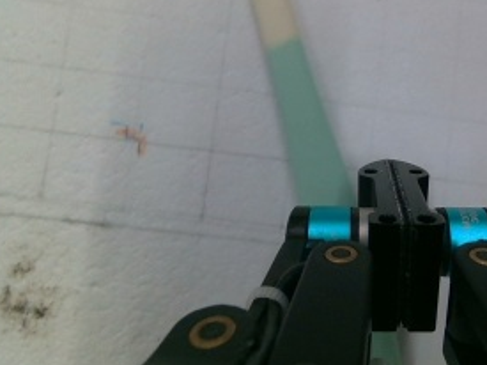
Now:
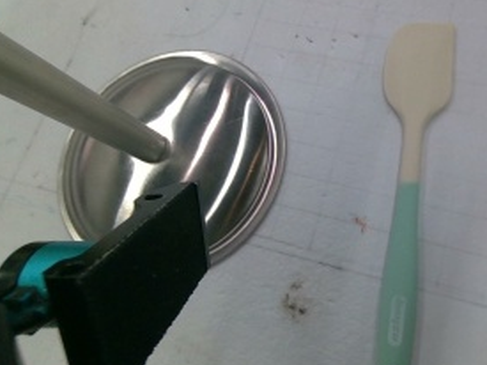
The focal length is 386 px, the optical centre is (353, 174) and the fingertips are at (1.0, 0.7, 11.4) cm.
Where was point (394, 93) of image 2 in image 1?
out of view
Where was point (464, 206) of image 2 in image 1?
[320, 86]
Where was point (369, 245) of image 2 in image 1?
[154, 176]
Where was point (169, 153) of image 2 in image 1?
out of view
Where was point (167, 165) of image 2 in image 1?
out of view
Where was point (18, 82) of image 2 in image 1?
out of view
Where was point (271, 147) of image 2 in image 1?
out of view
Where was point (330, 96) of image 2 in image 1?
out of view
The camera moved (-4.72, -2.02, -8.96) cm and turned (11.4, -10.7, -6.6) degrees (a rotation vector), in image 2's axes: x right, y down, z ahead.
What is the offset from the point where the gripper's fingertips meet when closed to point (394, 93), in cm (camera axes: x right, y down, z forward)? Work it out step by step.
Match in image 1: out of view, so can't triangulate
Depth by eye ≈ 23.3 cm
Right of the camera = (x - centre x) * depth / focal length = (394 - 353) * 23.3 / 386 = 2.5 cm
Down from the camera = (y - centre y) * depth / focal length = (93 - 174) * 23.3 / 386 = -4.9 cm
Offset = (right, down, depth) - fingertips = (2.5, -4.9, 23.3) - (1.0, 0.7, 11.4) = (1.5, -5.6, 11.9) cm
Would closing now pinch that exact spot? no
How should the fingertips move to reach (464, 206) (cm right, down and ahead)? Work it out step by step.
Match in image 1: (320, 86)
Lens distortion: small
Without the rotation = (320, 86) rotated by (-11.4, 10.7, 6.6) degrees = (398, 165)
Parallax in x = 398 - 464 = -66 px
Pixels from centre = 398 - 353 = 45 px
Depth = (focal length * move right - pixels from centre * move ahead) / parallax = (386 * (-4.72) - 45 * (-8.96)) / (-66) = (-1821.92 - (-403.2)) / (-66) = -1418.72 / (-66) = 21.5 cm
Right of the camera = (x - centre x) * depth / focal length = (464 - 353) * 21.5 / 386 = 6.2 cm
Down from the camera = (y - centre y) * depth / focal length = (206 - 174) * 21.5 / 386 = 1.8 cm
Offset = (right, down, depth) - fingertips = (6.2, 1.8, 21.5) - (1.0, 0.7, 11.4) = (5.2, 1.1, 10.1) cm
Would closing now pinch that exact spot? no
